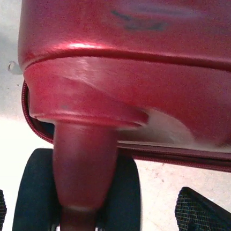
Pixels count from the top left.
[request] Does the black wheel seen at column 122, row 206 lie closer than 1 centimeter to the tips of the claw? Answer yes or no.
[reply] No
